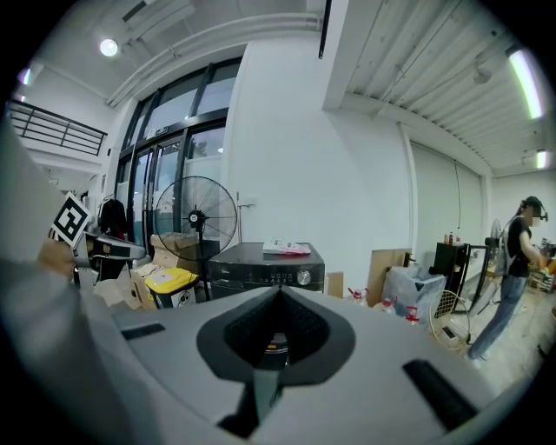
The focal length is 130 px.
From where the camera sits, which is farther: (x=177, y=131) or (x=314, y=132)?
(x=177, y=131)

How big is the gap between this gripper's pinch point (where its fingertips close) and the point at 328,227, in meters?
1.333

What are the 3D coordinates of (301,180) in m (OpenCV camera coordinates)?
(0.227, -0.436, 1.339)

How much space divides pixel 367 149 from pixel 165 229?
3.219 m

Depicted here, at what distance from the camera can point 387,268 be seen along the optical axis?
1253mm

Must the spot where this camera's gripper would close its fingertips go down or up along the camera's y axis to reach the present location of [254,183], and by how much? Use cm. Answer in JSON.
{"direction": "up", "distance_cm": 46.3}

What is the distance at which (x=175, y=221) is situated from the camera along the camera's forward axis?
1.763 m

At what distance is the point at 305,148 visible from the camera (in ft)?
4.345

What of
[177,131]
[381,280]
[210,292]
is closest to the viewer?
[381,280]

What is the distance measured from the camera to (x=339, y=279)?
4.312ft

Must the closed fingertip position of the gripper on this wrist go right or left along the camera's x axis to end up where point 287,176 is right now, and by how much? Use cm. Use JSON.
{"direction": "right", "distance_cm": 8.8}

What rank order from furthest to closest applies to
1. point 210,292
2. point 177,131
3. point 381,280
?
point 177,131 > point 210,292 > point 381,280

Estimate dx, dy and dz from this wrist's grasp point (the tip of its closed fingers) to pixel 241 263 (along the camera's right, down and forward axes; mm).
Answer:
(-180, 153, 502)

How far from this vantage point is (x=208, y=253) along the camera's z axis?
1727 mm

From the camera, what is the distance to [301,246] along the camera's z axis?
82.0 centimetres

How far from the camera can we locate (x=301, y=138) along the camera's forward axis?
1.323 meters

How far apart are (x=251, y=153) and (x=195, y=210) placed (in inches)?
33.86

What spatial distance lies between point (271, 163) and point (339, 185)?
76.9 centimetres

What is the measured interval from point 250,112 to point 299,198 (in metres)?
1.276

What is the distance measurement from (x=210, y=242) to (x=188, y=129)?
6.498 ft

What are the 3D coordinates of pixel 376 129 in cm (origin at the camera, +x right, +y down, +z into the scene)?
(123.9, -119.4, 125.0)

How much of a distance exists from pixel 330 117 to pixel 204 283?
94.83 inches

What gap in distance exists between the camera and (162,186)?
1.813m

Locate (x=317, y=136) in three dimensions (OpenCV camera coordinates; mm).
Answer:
(422, -963, 1309)

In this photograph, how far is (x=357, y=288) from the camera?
1332mm

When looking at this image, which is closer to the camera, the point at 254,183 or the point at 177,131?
the point at 254,183

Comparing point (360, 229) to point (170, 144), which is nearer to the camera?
point (360, 229)
